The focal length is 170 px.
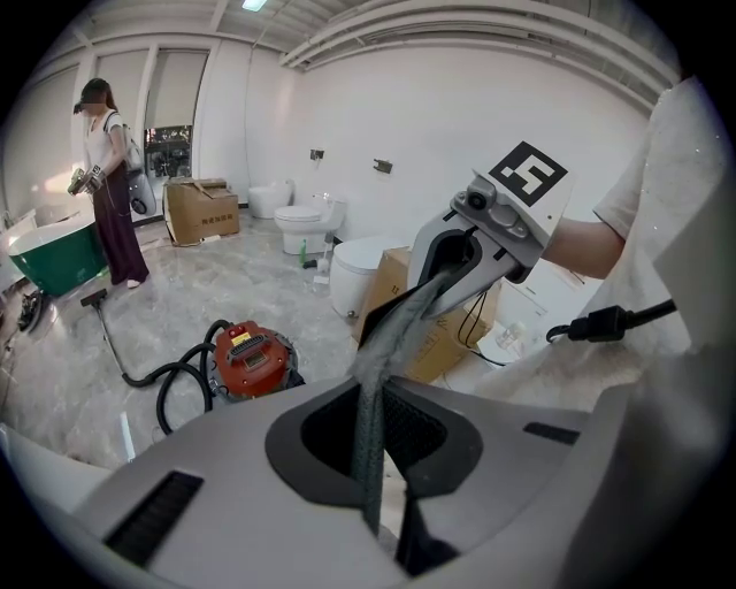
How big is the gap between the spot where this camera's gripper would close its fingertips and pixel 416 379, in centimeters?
89.5

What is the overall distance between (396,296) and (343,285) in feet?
1.329

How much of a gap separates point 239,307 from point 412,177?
175.8 centimetres

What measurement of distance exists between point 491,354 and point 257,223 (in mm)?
2912

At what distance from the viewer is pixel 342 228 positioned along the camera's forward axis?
2.094 meters

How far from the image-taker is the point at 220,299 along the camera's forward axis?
1.035 meters

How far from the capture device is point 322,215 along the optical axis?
1704mm

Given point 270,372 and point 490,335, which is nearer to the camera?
point 270,372

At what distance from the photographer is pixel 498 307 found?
1.037 m

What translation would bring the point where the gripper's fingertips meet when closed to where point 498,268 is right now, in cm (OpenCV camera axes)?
(11.1, -7.4, 2.3)

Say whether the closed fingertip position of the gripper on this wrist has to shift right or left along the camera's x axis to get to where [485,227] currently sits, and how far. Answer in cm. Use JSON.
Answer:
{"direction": "right", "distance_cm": 10.7}

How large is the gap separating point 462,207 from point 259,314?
124.5 cm

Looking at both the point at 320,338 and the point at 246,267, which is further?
the point at 246,267

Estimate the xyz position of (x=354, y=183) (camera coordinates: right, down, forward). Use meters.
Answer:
(-0.123, -1.212, 1.771)

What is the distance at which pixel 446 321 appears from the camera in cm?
66.1

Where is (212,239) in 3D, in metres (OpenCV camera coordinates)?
(-1.730, -0.579, 1.542)

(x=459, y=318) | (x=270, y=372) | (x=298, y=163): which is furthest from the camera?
(x=298, y=163)

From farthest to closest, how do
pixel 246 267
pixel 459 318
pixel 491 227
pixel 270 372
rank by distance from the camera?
1. pixel 246 267
2. pixel 459 318
3. pixel 270 372
4. pixel 491 227

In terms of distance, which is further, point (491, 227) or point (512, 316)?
point (512, 316)

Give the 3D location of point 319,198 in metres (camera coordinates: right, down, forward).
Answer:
(-0.514, -1.025, 1.753)

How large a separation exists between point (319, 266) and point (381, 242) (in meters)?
0.669

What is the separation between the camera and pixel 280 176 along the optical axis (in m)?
2.538

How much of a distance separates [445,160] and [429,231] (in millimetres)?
1539

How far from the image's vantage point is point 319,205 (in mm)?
1756

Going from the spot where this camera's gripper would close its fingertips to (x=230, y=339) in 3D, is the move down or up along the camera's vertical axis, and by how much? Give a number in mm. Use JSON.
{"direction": "down", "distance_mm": 105}

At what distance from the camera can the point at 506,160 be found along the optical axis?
11.0 centimetres

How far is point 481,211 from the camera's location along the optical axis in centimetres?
13.7
